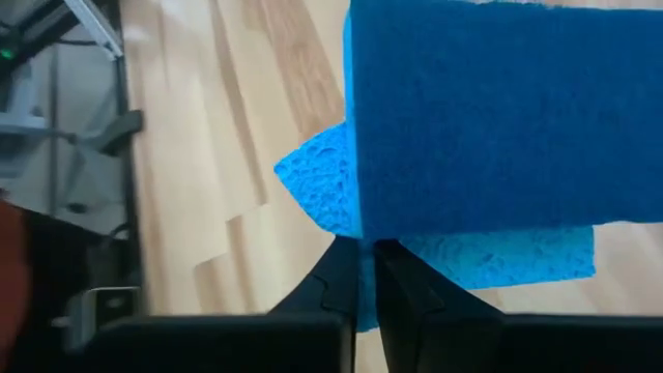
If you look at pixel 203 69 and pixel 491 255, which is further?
pixel 203 69

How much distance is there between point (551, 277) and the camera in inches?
4.25

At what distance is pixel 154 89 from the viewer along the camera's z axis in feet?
1.221

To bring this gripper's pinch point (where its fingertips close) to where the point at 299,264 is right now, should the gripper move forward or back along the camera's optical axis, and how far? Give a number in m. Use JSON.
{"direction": "forward", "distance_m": 0.154}

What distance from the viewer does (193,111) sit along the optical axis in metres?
0.343

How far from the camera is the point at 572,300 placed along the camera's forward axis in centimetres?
19.6

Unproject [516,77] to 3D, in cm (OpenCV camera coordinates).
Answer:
(4.9, -2.9, 8.8)

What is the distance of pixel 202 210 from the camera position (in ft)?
1.015

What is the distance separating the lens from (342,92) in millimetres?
284

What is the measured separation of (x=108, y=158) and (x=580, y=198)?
419mm

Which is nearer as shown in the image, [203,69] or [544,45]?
[544,45]

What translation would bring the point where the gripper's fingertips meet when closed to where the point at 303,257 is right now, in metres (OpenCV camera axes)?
(-0.033, 0.036, 0.154)

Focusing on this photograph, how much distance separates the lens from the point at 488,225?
0.295ft

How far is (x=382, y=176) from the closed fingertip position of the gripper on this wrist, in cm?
3.1

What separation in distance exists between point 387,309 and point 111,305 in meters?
0.272

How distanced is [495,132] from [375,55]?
1.48 inches

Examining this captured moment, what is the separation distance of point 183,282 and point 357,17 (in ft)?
0.941

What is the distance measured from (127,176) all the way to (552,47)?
0.379m

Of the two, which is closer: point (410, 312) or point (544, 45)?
point (410, 312)

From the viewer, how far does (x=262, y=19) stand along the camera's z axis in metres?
0.342

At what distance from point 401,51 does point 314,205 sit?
0.050m

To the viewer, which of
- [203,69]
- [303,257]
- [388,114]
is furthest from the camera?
[203,69]

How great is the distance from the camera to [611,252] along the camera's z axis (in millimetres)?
193

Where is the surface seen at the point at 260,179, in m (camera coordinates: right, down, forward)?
(-0.063, -0.007, 0.294)

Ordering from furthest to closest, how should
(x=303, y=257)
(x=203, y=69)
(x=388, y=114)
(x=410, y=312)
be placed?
(x=203, y=69) → (x=303, y=257) → (x=388, y=114) → (x=410, y=312)

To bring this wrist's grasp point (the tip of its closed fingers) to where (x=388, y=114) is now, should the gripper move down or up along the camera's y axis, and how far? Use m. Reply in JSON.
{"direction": "up", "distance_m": 0.037}

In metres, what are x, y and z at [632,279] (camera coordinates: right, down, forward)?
(0.169, 0.051, 0.186)
